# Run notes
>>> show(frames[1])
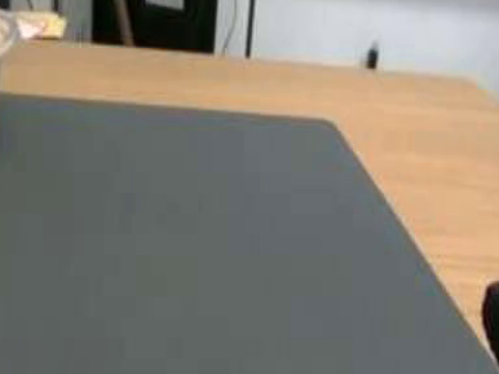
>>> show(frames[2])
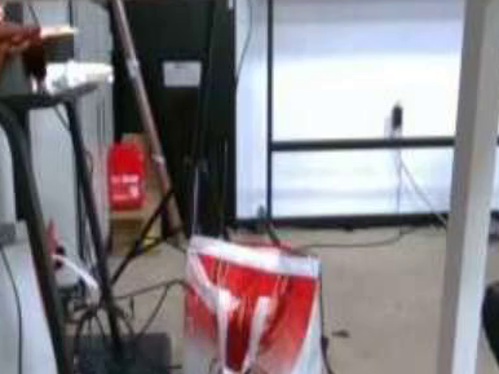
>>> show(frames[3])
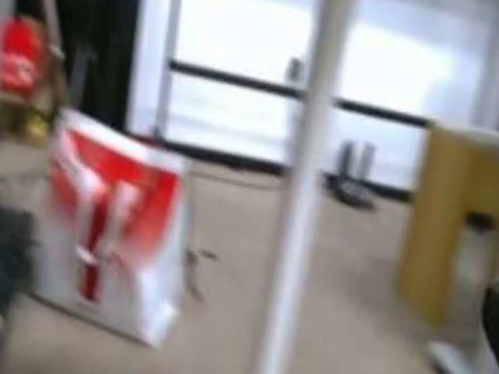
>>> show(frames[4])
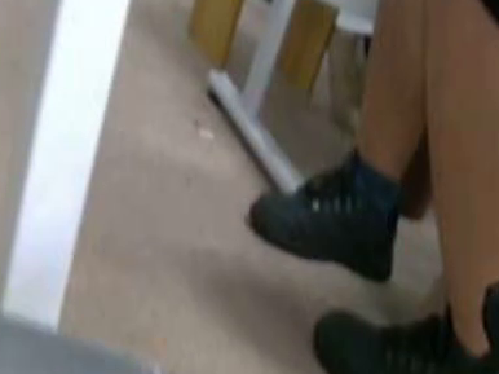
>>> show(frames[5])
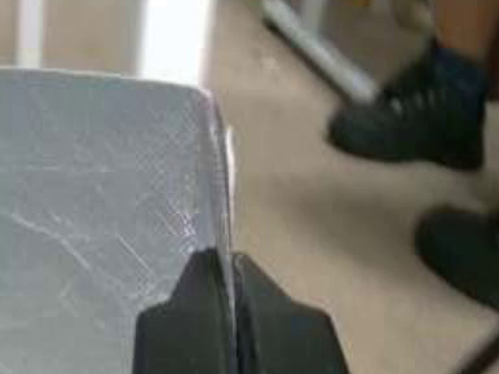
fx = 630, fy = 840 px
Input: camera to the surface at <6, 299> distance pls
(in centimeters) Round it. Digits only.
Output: 17
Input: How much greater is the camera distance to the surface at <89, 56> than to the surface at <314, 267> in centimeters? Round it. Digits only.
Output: 39
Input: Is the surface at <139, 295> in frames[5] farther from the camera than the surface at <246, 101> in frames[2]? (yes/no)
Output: no
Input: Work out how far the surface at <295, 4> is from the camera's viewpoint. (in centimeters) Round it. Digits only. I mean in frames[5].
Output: 181
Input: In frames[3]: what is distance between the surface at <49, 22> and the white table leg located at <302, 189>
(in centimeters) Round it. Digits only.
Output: 219
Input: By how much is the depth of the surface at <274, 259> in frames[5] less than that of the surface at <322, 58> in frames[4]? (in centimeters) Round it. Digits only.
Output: 133
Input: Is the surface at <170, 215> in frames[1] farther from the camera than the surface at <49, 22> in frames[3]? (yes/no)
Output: no
